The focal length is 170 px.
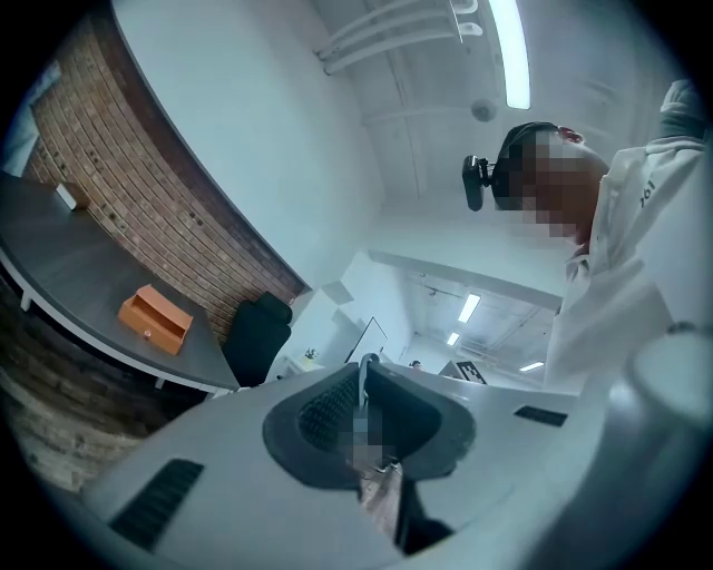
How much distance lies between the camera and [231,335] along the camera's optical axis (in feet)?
3.239

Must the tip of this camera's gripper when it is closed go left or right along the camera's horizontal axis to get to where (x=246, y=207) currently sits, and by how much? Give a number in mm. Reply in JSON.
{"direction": "left", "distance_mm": 722}

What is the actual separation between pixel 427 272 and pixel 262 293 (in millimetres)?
1561

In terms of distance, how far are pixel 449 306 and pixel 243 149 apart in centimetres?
435.6

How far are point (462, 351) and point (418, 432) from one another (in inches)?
264.22

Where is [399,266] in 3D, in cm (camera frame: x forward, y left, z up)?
(182.5, -46.9, 16.9)

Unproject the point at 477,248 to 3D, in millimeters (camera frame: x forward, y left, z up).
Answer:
(1353, -1116, 308)

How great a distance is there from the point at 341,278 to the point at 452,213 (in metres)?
1.461

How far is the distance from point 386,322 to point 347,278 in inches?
84.71

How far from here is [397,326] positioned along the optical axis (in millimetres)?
4216

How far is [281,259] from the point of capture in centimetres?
129.4

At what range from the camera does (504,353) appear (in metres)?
4.243

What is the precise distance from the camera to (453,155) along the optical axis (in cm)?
138.5

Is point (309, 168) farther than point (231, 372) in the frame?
Yes

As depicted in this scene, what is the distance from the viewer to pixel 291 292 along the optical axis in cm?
156.7

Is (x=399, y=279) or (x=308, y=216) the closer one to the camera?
(x=308, y=216)

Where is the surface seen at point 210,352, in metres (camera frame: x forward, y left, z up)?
(0.573, 0.652, -0.314)

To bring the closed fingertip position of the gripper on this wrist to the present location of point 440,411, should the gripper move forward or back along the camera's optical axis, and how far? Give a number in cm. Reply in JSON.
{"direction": "back", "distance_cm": 5.7}

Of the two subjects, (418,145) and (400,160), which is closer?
(418,145)

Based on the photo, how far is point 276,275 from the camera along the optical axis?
139.3cm

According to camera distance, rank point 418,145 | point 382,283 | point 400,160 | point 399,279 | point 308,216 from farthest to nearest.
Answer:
point 399,279 → point 382,283 → point 400,160 → point 418,145 → point 308,216

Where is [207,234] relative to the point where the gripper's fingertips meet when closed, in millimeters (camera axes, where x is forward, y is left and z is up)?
(754, 982, 365)

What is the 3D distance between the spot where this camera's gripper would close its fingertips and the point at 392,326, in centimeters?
404.6

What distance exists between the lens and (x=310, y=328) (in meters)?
1.626

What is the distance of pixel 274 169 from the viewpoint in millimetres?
978

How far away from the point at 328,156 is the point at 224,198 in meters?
0.935

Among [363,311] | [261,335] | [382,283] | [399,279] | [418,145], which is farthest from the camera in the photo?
[399,279]
